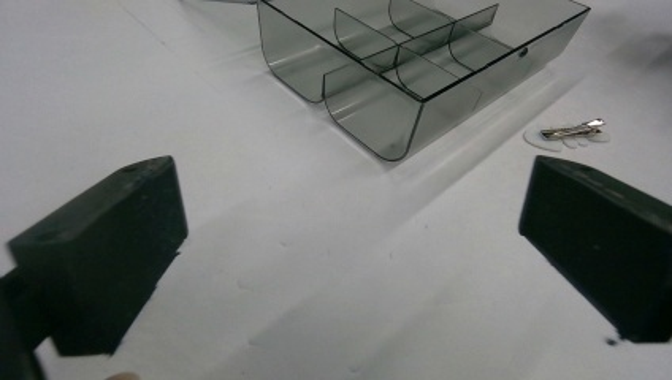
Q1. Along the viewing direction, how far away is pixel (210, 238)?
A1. roughly 5.7 in

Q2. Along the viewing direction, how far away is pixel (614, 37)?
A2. roughly 12.2 in

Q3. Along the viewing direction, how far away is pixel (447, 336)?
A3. roughly 5.1 in

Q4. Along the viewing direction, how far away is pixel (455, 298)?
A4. roughly 5.5 in

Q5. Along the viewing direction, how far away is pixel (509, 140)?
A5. roughly 8.1 in

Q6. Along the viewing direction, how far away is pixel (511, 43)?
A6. roughly 10.8 in

